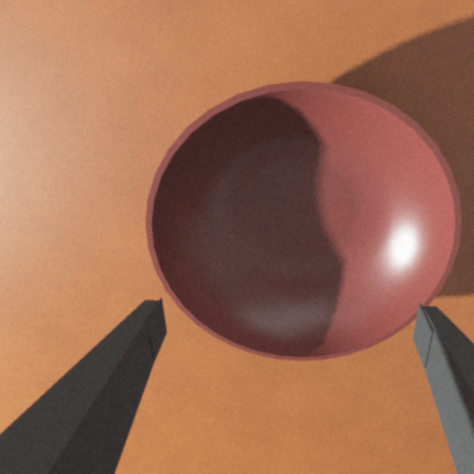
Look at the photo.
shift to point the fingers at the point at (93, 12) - left 0.095 m / up 0.095 m
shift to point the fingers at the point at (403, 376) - right 0.082 m / down 0.138 m
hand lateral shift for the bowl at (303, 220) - right 0.007 m
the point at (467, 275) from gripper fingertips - 0.163 m
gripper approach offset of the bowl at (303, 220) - 0.105 m
